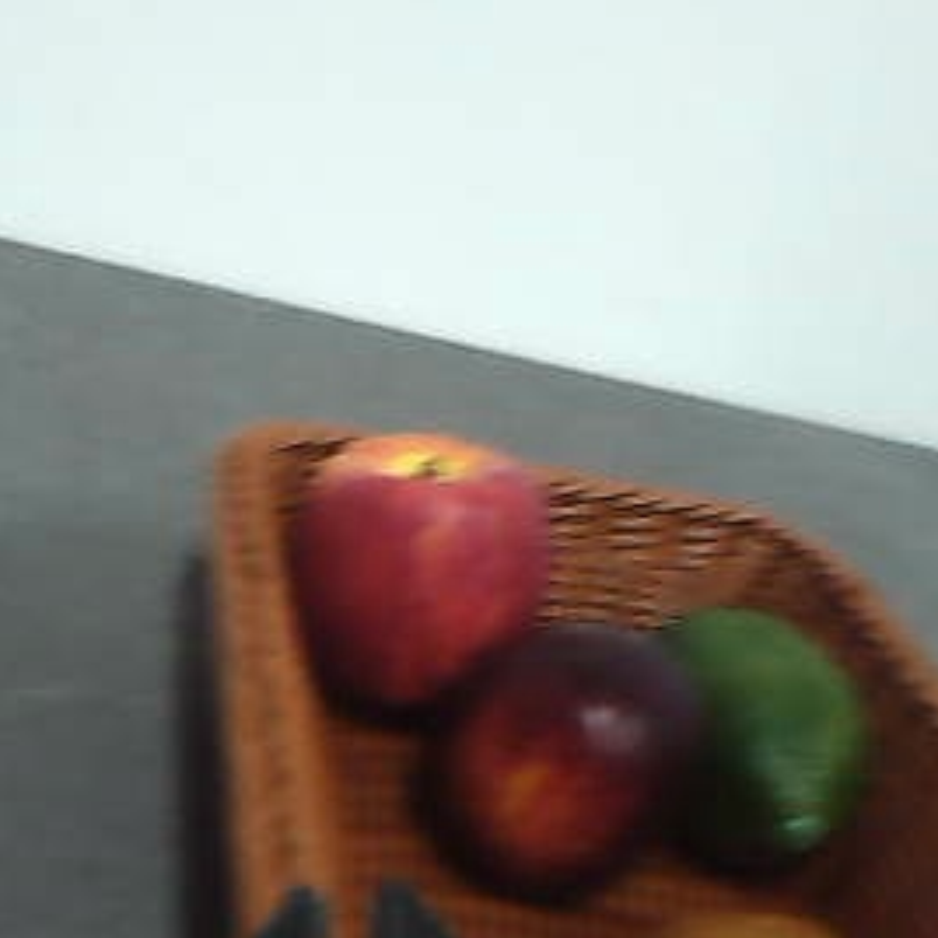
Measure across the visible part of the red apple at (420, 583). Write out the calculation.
Actual size ≈ 7.3 cm
Edges: (420, 435), (420, 708)
Size in pixels = 708 - 435 = 273 px
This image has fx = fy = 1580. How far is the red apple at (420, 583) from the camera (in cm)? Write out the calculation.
Distance from the camera = focal length * actual size / size in pixels = 1580 * 7.3 / 273 = 42.2 cm
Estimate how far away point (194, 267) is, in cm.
73.0
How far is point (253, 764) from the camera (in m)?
0.31
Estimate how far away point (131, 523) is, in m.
0.51
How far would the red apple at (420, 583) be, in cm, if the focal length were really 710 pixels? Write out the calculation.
Distance from the camera = focal length * actual size / size in pixels = 710 * 7.3 / 273 = 19.0 cm
